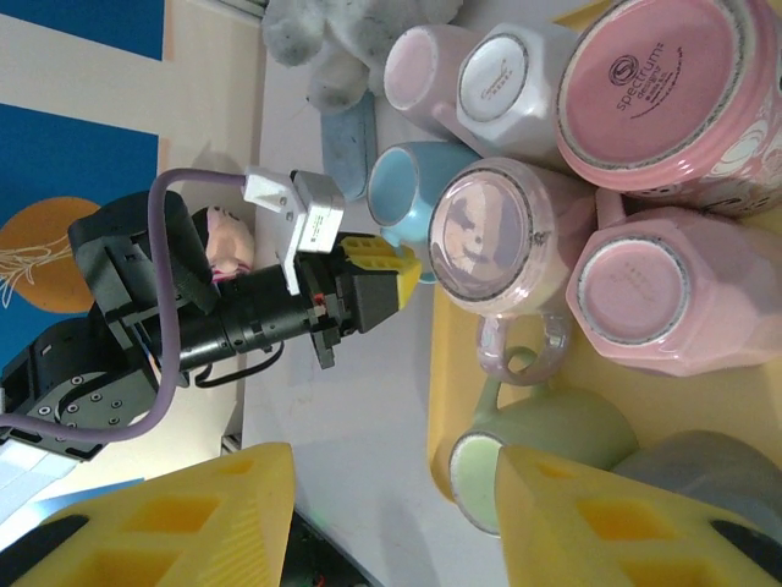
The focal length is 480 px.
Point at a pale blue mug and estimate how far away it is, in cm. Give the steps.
Pixel: (411, 176)
Edges: (380, 233), (439, 142)
Span in pixels = sqrt((439 - 380)**2 + (233 - 142)**2) = 108 px
True span ~ 7.4 cm
Distance from the camera = focal length * true span / span in pixels = 480 * 7.4 / 108 = 32.9 cm
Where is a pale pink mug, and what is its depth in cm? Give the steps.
Pixel: (675, 287)
Edges: (662, 373), (700, 212)
Span in pixels = sqrt((700 - 662)**2 + (373 - 212)**2) = 165 px
True span ~ 7.0 cm
Distance from the camera = focal length * true span / span in pixels = 480 * 7.0 / 165 = 20.4 cm
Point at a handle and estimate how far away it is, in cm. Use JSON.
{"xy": [557, 324], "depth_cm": 31.8}
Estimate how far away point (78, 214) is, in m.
0.66
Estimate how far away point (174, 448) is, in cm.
78.9
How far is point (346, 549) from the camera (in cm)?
55.0
